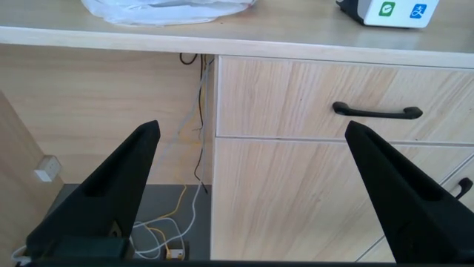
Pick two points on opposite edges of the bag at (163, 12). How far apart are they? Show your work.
Actual size ≈ 16.7 cm
Edges: (91, 12), (235, 12)
Size in the image = 235 − 91 = 144 px
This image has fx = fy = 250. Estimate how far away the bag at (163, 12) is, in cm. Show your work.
Distance = focal length × actual size ÷ size in the image = 250 × 16.7 ÷ 144 = 29.0 cm
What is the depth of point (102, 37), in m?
0.247
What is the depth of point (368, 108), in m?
0.335
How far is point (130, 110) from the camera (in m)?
0.945
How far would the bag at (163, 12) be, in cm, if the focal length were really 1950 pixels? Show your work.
Distance = focal length × actual size ÷ size in the image = 1950 × 16.7 ÷ 144 = 226.1 cm
